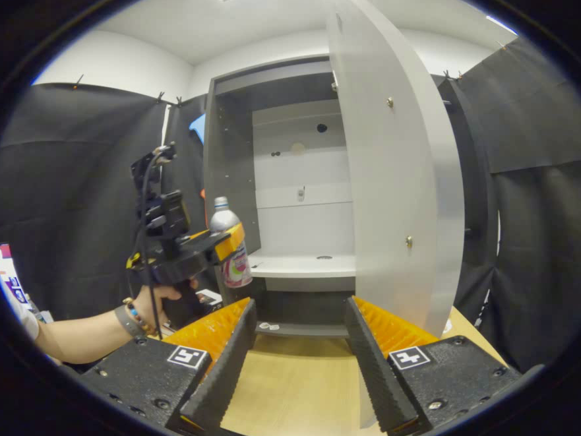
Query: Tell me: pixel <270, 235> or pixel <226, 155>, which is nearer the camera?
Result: pixel <226, 155>
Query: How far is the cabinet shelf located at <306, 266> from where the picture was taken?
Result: ~0.521 metres
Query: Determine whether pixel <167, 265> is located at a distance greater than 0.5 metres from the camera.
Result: nope
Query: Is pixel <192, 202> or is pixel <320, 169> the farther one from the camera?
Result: pixel <192, 202>
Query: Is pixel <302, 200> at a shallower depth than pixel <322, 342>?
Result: nope
